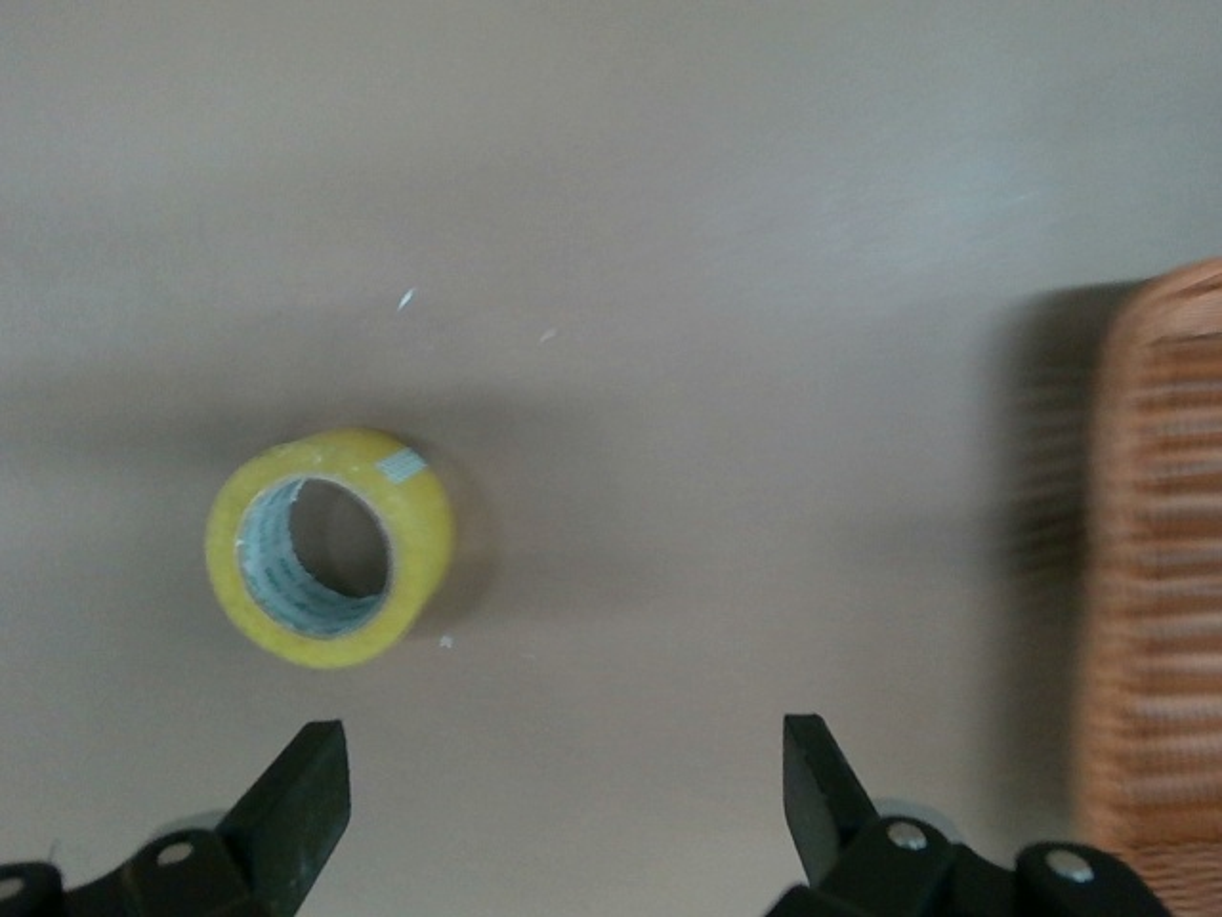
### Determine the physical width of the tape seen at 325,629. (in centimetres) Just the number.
10.4

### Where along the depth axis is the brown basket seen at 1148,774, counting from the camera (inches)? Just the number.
14.7

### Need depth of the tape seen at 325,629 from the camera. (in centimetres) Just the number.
34.6

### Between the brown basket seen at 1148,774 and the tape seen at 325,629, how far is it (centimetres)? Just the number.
41.6

